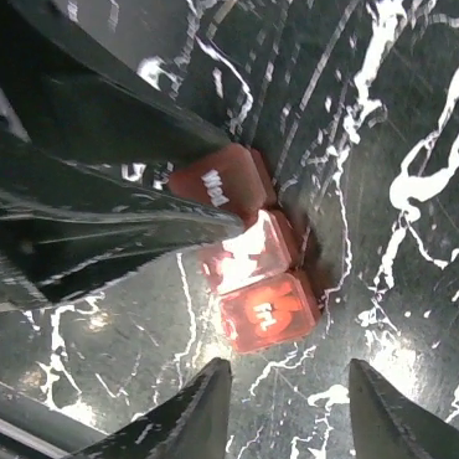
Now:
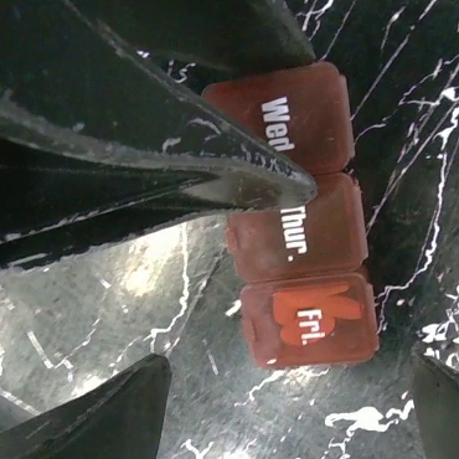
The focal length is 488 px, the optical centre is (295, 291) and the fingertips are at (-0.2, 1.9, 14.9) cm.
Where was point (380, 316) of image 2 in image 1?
[326, 313]
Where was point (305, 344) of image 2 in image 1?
[265, 330]
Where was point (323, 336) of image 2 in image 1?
[275, 322]
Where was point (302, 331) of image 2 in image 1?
[260, 321]
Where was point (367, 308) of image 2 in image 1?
[303, 299]
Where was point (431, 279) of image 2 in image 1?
[354, 279]
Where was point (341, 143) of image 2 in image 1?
[256, 192]
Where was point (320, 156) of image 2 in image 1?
[245, 203]
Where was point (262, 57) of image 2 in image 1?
[196, 150]
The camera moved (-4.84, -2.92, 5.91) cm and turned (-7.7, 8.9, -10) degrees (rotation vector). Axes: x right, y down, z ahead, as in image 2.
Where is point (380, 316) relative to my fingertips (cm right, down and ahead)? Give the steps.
In image 1: (326, 313)
Lens distortion: small
Corrected for the turn = (326, 313) rotated by (7.7, -8.9, 10) degrees = (252, 246)
Parallax in x = 252 − 380 = -128 px
Pixels from centre = 252 − 295 = -43 px
Depth = (focal length × move right − pixels from centre × move ahead) / parallax = (488 × (-4.84) − (-43) × 5.91) / (-128) = (-2361.92 − (-254.13)) / (-128) = -2107.79 / (-128) = 16.5 cm
Right of the camera = (x − centre x) × depth / focal length = (380 − 295) × 16.5 / 488 = 2.9 cm
Down from the camera = (y − centre y) × depth / focal length = (316 − 291) × 16.5 / 488 = 0.8 cm
From the fingertips = (right, down, depth) − fingertips = (2.9, 0.8, 16.5) − (-0.2, 1.9, 14.9) = (3.1, -1.1, 1.6) cm
Would the fingertips close on that exact spot? no
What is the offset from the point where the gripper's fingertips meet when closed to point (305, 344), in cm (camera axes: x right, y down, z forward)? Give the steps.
In image 1: (265, 330)
Lens distortion: small
Corrected for the turn = (265, 330) rotated by (7.7, -8.9, 10) degrees = (187, 252)
Parallax in x = 187 − 305 = -118 px
Pixels from centre = 187 − 295 = -108 px
Depth = (focal length × move right − pixels from centre × move ahead) / parallax = (488 × (-4.84) − (-108) × 5.91) / (-118) = (-2361.92 − (-638.28)) / (-118) = -1723.64 / (-118) = 14.6 cm
Right of the camera = (x − centre x) × depth / focal length = (305 − 295) × 14.6 / 488 = 0.3 cm
Down from the camera = (y − centre y) × depth / focal length = (344 − 291) × 14.6 / 488 = 1.6 cm
From the fingertips = (right, down, depth) − fingertips = (0.3, 1.6, 14.6) − (-0.2, 1.9, 14.9) = (0.5, -0.3, -0.3) cm
Would the fingertips close on that exact spot? yes
